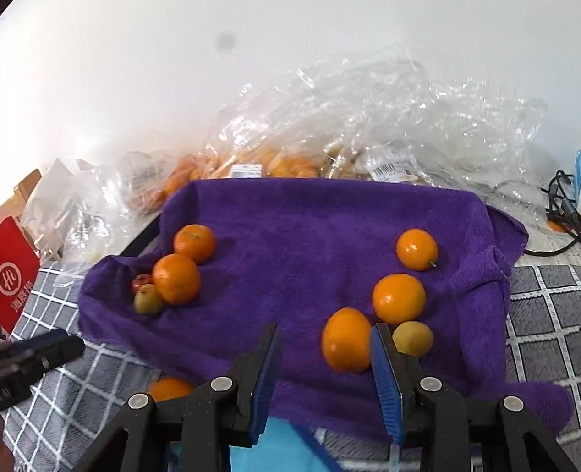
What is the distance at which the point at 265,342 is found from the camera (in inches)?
3.87

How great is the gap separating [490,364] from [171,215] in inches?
12.82

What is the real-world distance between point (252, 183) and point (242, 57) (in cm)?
22.0

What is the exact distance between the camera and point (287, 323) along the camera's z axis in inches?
7.45

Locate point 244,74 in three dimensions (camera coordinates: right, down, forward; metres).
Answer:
(-0.076, -0.247, 0.378)

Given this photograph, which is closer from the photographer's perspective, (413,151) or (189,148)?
(413,151)

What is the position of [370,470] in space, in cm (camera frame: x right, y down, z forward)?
(3.8, 12.2, 10.5)

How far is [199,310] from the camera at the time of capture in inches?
8.52

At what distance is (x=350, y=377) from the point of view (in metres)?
0.147

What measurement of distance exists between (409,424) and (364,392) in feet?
0.295

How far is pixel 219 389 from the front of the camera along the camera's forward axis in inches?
2.85

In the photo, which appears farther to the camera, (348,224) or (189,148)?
(189,148)

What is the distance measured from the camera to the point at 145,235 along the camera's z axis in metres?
0.283

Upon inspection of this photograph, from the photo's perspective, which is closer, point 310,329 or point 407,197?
point 310,329

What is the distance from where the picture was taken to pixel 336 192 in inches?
10.75

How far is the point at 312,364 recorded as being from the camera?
0.160 meters

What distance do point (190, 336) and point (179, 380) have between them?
0.155ft

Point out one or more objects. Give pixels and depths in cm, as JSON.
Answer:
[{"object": "oval orange", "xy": [347, 340], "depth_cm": 14.4}, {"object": "purple terry towel", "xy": [320, 240], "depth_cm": 25.3}]
